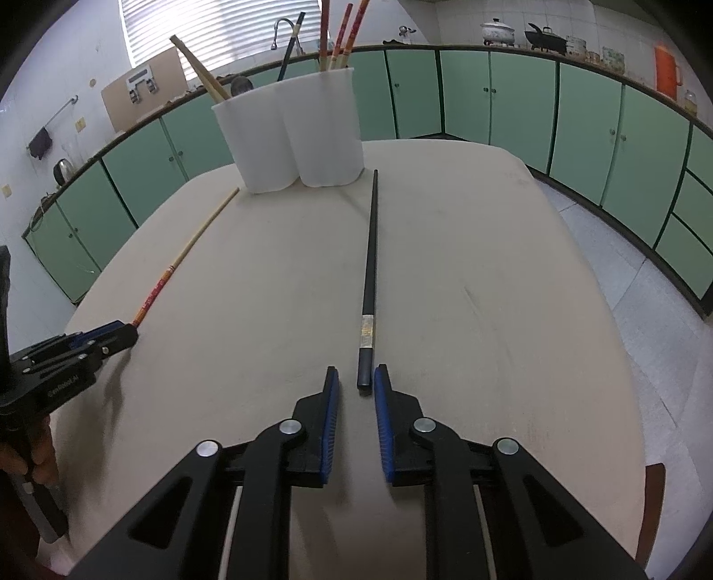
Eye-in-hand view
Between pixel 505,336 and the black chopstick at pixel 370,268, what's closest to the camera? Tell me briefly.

Closer: pixel 505,336

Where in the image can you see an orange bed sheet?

The camera can't see the orange bed sheet from here.

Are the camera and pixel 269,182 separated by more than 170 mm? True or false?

true

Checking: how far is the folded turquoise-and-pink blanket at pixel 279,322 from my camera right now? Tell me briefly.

I don't see the folded turquoise-and-pink blanket anywhere in the frame.

